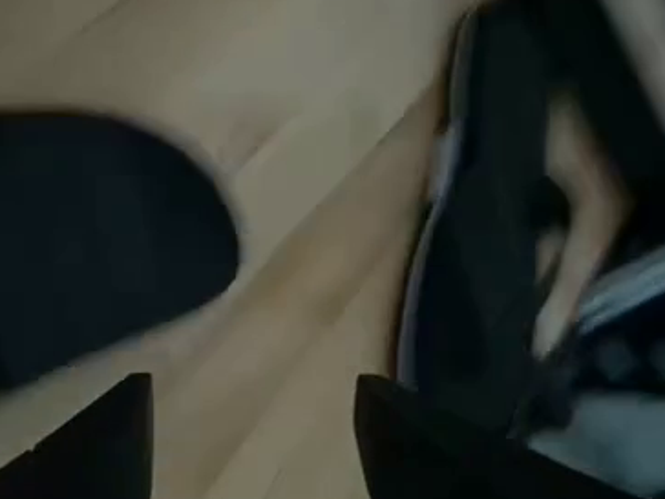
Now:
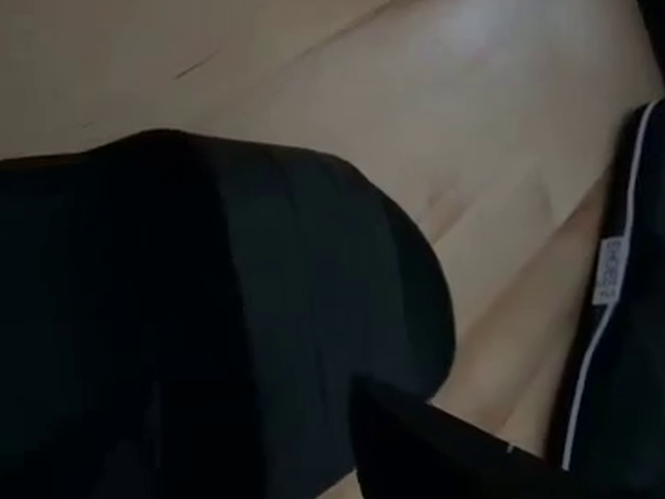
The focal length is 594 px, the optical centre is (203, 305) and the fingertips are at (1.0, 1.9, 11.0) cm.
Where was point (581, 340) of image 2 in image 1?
[419, 231]
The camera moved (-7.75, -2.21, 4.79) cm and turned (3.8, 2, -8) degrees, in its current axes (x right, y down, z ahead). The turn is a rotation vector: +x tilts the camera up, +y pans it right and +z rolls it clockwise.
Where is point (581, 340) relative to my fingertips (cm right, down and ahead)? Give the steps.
In image 1: (419, 231)
Lens distortion: small
Corrected for the turn = (419, 231) rotated by (-3.8, -2, 8) degrees = (400, 300)
Parallax in x = 400 - 581 = -181 px
Pixels from centre = 400 - 203 = 197 px
Depth = (focal length * move right - pixels from centre * move ahead) / parallax = (594 * (-7.75) - 197 * 4.79) / (-181) = (-4603.5 - 943.63) / (-181) = -5547.13 / (-181) = 30.6 cm
Right of the camera ~ 19.8 cm
Down from the camera ~ 1.8 cm
Offset = (right, down, depth) - fingertips = (19.8, 1.8, 30.6) - (1.0, 1.9, 11.0) = (18.8, -0.1, 19.6) cm
Between the fingers? no
